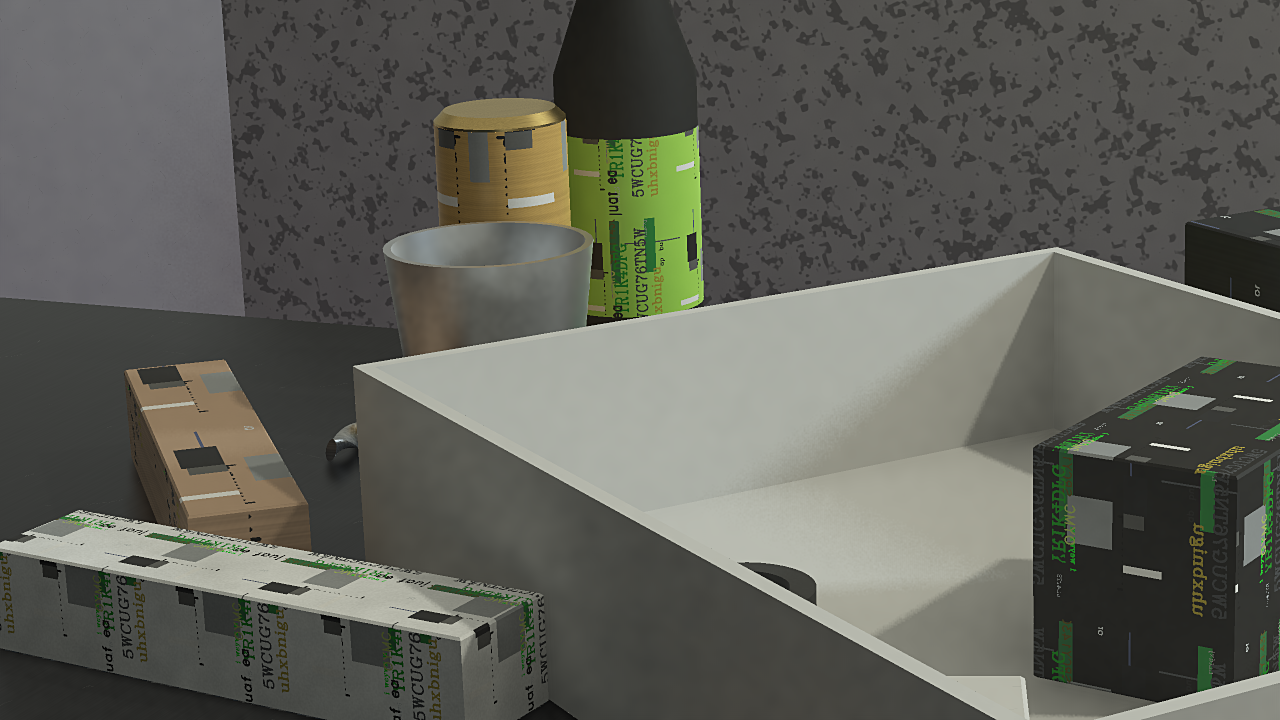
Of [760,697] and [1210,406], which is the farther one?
[1210,406]

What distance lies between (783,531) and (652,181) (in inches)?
8.13

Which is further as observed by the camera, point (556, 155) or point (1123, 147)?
point (1123, 147)

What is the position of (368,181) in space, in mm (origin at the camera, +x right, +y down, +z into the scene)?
(-167, -110, 1734)

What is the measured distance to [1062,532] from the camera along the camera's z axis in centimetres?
84.9

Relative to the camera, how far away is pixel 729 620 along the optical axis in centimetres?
75.9

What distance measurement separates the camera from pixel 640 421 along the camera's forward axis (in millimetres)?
1030

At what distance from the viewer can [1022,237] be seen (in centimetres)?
157.0

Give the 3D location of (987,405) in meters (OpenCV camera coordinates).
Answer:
(0.136, 0.018, 1.104)

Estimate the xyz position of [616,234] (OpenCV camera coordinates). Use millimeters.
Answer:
(-10, -52, 1165)

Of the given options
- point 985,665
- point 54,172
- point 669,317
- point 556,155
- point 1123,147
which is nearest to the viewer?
point 985,665

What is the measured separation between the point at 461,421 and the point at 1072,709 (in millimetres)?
214

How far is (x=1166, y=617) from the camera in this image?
83.5cm

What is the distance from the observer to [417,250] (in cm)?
108.3

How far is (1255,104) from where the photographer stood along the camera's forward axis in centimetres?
149.7

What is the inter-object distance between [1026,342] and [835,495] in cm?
11.3

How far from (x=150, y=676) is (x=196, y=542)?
0.048 metres

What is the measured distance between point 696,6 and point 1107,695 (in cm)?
82.9

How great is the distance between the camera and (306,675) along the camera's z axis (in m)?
0.863

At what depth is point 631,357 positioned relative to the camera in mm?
1022

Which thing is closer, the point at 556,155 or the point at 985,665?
the point at 985,665

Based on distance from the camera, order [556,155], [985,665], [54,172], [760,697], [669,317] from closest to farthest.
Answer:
[760,697] < [985,665] < [669,317] < [556,155] < [54,172]

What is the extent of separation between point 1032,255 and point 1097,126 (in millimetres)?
455
